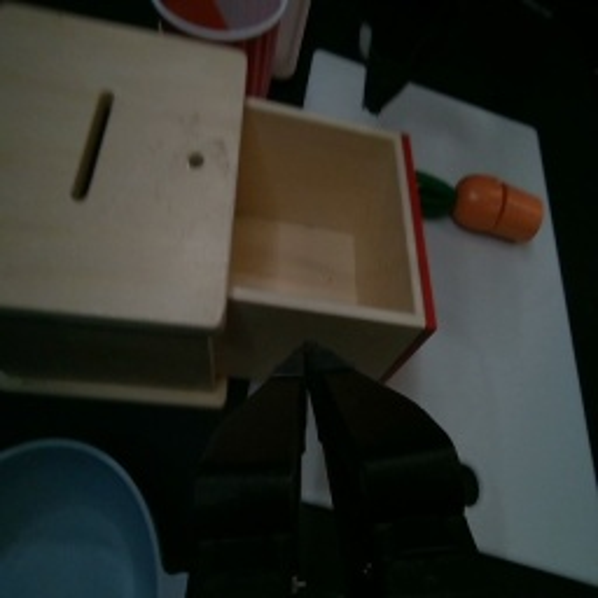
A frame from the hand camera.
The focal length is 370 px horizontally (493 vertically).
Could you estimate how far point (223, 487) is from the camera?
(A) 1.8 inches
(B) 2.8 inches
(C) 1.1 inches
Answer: B
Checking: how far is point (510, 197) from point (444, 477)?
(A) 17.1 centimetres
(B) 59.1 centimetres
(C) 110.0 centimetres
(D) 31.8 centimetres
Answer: D
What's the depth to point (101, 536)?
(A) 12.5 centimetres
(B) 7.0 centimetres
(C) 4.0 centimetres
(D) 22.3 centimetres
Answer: D
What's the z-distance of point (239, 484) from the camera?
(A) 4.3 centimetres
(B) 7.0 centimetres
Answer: B
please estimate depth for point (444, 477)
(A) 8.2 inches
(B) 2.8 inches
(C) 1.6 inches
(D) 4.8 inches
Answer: B
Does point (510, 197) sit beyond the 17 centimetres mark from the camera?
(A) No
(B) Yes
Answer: B
